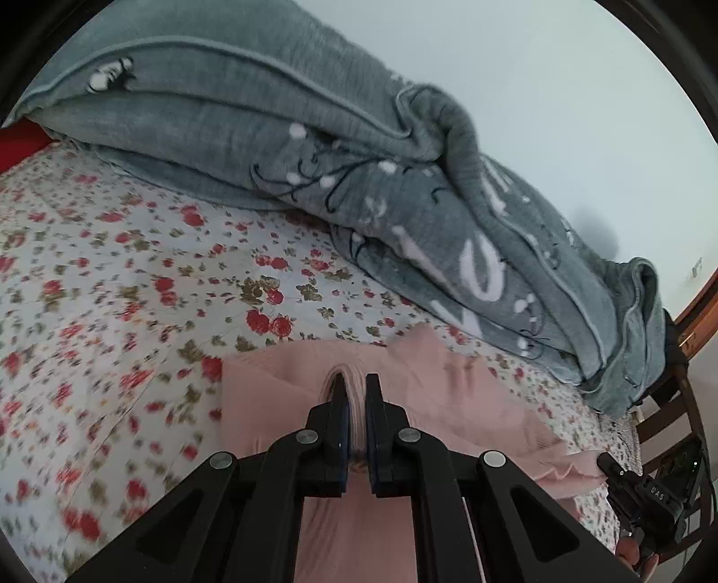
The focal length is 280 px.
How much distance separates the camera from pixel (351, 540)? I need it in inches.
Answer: 5.4
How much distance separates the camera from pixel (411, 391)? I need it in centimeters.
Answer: 24.6
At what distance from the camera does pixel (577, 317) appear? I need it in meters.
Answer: 0.350
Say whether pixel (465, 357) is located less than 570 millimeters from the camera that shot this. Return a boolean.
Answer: True
